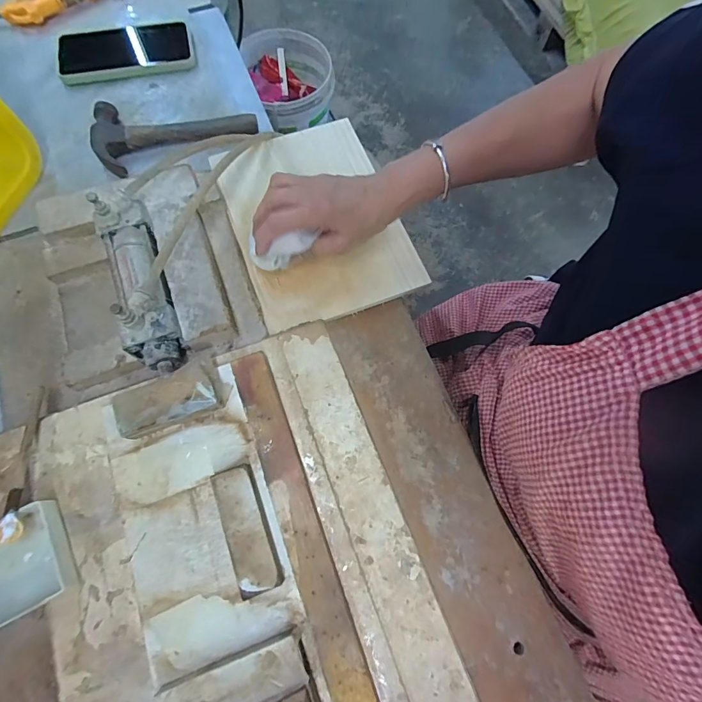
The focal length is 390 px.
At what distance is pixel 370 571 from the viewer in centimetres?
30.7

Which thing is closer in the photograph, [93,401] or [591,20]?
[93,401]

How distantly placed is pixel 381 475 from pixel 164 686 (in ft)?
0.69

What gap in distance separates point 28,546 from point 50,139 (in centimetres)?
46.4

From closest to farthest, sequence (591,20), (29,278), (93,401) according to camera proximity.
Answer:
(93,401), (29,278), (591,20)

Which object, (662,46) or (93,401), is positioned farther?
(93,401)

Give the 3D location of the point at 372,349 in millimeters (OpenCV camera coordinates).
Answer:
(21, -2, 391)

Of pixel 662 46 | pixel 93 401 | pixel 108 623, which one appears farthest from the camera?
pixel 93 401

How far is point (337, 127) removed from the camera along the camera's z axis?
1.526 feet

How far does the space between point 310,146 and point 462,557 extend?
46.0 centimetres

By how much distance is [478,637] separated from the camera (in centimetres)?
31.5

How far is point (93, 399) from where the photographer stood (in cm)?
34.7

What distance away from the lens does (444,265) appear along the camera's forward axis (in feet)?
4.00

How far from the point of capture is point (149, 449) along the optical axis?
0.33 meters

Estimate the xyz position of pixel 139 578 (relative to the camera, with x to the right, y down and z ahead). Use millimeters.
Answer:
(-163, 175, 301)

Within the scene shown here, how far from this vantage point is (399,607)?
0.982 ft

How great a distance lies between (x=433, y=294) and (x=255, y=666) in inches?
40.84

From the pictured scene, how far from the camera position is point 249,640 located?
286 millimetres

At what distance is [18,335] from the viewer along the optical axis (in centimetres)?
38.8

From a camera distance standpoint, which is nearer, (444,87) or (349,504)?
(349,504)

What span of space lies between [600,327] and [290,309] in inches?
10.60

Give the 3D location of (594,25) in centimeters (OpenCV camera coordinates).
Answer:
(67.6, -90.3, 108.4)

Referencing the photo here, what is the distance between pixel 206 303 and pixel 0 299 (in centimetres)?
23.7
